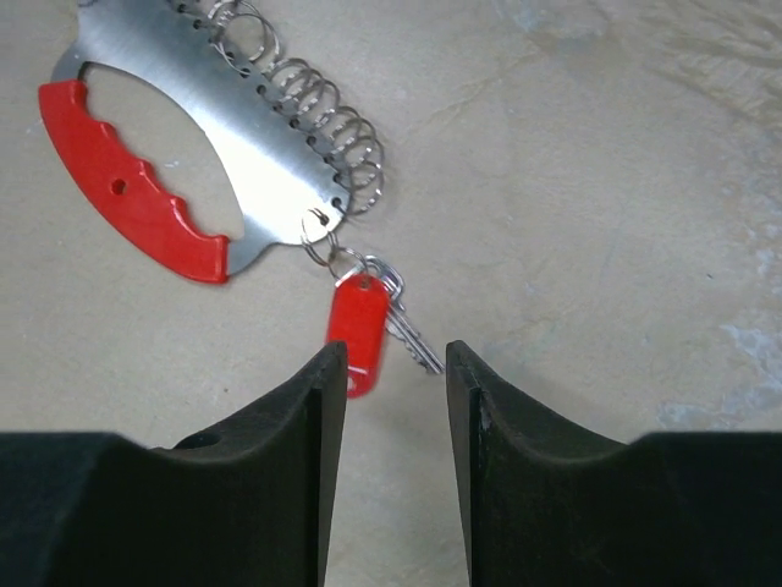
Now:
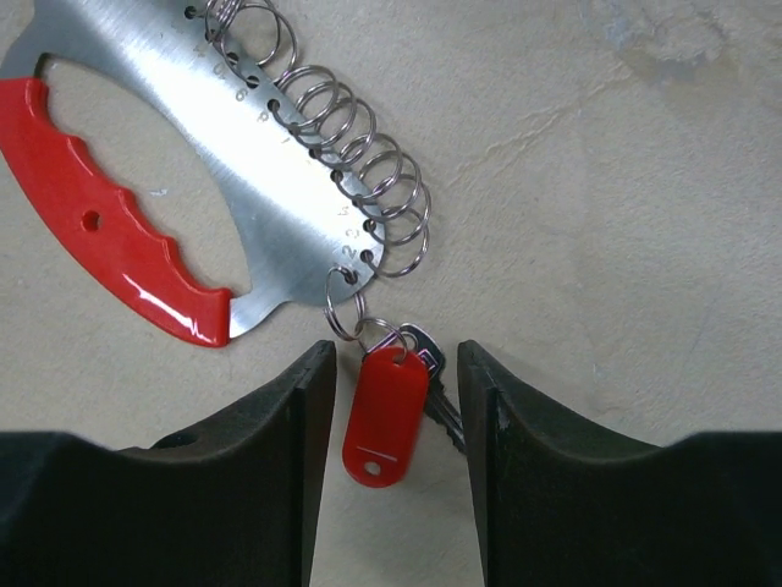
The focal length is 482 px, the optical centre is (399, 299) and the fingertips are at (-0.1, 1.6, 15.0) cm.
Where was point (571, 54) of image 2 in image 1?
[490, 38]
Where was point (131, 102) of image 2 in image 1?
[151, 95]
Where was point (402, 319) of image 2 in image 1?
[367, 252]
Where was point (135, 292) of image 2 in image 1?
[152, 244]
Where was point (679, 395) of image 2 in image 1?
[598, 304]
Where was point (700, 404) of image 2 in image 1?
[616, 310]
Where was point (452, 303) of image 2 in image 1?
[407, 238]
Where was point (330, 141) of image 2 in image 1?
[304, 112]
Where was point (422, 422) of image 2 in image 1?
[386, 339]
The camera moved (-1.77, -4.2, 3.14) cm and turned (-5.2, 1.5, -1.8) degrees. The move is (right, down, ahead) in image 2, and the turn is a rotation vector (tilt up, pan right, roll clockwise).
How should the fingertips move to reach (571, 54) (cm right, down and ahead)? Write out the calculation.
In image 1: (490, 38)
Lens distortion: small
Corrected for the turn = (490, 38) rotated by (5.2, -1.5, 1.8) degrees = (491, -17)
Disparity in x = 491 - 571 = -80 px
Pixels from centre = 491 - 399 = 92 px
Depth = (focal length * move right - pixels from centre * move ahead) / disparity = (482 * (-1.77) - 92 * 3.14) / (-80) = (-853.14 - 288.88) / (-80) = -1142.02 / (-80) = 14.3 cm
Right of the camera = (x - centre x) * depth / focal length = (571 - 399) * 14.3 / 482 = 5.1 cm
Down from the camera = (y - centre y) * depth / focal length = (54 - 299) * 14.3 / 482 = -7.3 cm
From the fingertips = (right, down, depth) - fingertips = (5.1, -7.3, 14.3) - (-0.1, 1.6, 15.0) = (5.2, -8.9, -0.7) cm
Would the fingertips close on that exact spot? no
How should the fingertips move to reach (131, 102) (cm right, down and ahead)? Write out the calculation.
In image 1: (151, 95)
Lens distortion: small
Corrected for the turn = (151, 95) rotated by (5.2, -1.5, 1.8) degrees = (131, 29)
Disparity in y = 29 - 102 = -73 px
Pixels from centre = 29 - 299 = -270 px
Depth = (focal length * move down - pixels from centre * move ahead) / disparity = (482 * (-4.2) - (-270) * 3.14) / (-73) = (-2024.4 - (-847.8)) / (-73) = -1176.6 / (-73) = 16.1 cm
Right of the camera ~ -9.1 cm
Down from the camera ~ -6.7 cm
From the fingertips = (right, down, depth) - fingertips = (-9.1, -6.7, 16.1) - (-0.1, 1.6, 15.0) = (-9.0, -8.3, 1.1) cm
Would the fingertips close on that exact spot? no
